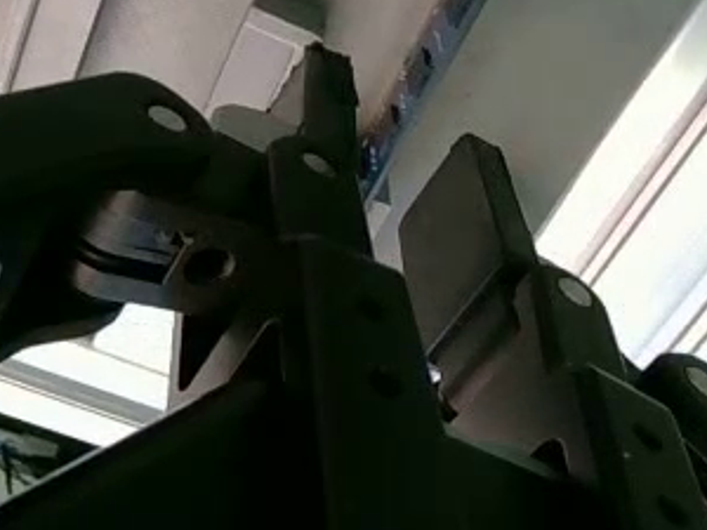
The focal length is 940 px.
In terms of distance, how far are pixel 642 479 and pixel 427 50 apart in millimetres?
134

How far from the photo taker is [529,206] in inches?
9.42

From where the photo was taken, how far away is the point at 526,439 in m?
0.110

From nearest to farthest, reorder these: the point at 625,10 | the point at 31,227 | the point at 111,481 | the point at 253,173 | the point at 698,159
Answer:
the point at 111,481 < the point at 31,227 < the point at 253,173 < the point at 625,10 < the point at 698,159

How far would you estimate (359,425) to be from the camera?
79 millimetres

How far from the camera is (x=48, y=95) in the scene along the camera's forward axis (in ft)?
0.341

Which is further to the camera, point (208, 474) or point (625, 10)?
point (625, 10)

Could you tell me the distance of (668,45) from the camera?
21.7 cm

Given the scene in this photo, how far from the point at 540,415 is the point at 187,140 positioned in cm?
5.2

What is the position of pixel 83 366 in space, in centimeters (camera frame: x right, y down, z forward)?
(-7.9, 3.0, 27.5)

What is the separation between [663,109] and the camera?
0.229m

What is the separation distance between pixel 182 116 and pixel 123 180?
0.016 m

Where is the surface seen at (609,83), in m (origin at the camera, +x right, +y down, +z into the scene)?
(0.060, -0.043, 0.221)

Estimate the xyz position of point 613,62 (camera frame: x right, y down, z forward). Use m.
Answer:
(0.061, -0.047, 0.217)

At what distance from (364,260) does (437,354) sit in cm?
4.0

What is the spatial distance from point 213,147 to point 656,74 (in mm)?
145

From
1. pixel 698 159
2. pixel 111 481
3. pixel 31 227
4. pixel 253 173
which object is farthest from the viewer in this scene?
pixel 698 159

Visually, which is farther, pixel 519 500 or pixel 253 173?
pixel 253 173

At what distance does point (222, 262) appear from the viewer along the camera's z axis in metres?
0.113

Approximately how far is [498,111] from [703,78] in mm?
50

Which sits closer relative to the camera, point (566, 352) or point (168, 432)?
point (168, 432)

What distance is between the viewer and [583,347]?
0.383 feet

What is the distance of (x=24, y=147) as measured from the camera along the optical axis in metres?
0.095
